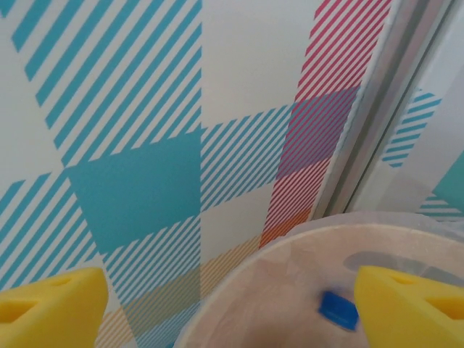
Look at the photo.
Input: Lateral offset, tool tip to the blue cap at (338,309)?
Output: Right 8.6 cm
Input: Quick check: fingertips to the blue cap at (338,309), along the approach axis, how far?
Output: Approx. 8.3 cm
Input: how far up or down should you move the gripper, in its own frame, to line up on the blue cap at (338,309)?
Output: Down 11.8 cm
